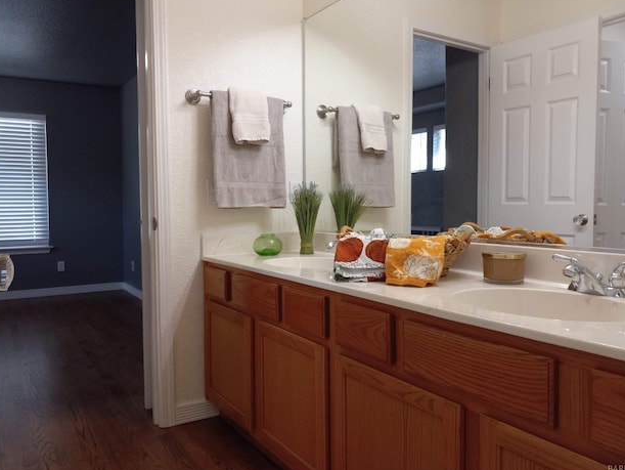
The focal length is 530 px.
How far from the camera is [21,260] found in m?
5.64

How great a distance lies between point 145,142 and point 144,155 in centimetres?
6

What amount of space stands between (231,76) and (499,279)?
1570 millimetres

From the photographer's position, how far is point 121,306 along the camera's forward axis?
517 cm

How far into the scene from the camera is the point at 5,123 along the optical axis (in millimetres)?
5566

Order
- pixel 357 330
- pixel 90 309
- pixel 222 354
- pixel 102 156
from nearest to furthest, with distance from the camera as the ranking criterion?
pixel 357 330, pixel 222 354, pixel 90 309, pixel 102 156

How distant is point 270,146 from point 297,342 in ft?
3.54

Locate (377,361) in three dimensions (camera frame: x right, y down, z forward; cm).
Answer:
(17, 33, 135)

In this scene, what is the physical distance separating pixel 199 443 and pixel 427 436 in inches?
50.2

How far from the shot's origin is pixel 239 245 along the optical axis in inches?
97.7

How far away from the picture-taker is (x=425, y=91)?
198cm

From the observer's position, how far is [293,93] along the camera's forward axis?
2619mm

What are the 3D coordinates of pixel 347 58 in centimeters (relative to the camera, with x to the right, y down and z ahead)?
(16, -83, 248)

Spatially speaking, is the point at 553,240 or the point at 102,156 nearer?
the point at 553,240

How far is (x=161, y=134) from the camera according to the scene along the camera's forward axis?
2248 mm

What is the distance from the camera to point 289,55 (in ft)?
8.56

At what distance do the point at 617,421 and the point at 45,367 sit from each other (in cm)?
326

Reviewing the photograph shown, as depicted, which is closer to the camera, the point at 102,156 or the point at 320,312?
the point at 320,312

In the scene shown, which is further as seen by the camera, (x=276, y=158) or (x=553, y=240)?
(x=276, y=158)

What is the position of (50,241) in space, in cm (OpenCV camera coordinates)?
(-289, 7, 581)

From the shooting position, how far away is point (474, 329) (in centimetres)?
106

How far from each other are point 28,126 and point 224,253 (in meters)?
4.35

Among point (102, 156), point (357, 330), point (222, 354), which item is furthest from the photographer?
point (102, 156)
